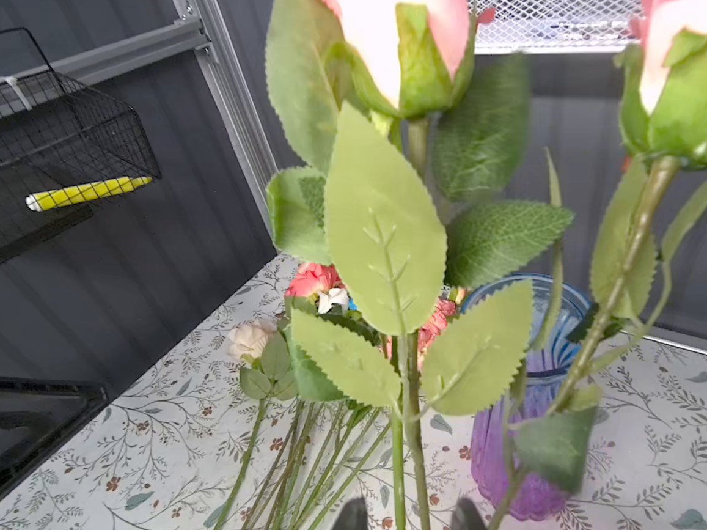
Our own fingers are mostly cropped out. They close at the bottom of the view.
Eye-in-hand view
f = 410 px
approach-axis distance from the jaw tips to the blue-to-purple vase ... 18.8 cm.
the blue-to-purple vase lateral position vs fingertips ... 12.1 cm right.
